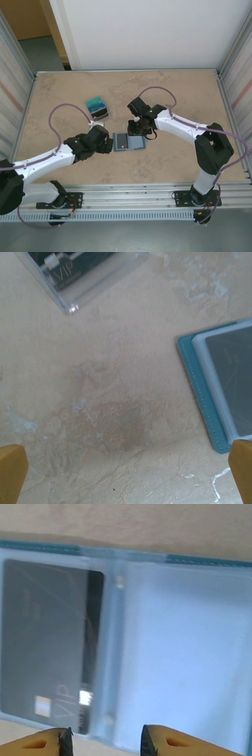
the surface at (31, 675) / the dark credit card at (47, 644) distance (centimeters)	2.1
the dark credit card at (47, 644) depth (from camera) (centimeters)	16.8
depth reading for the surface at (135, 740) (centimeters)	17.3
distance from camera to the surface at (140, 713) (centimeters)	16.9
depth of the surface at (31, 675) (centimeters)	17.5
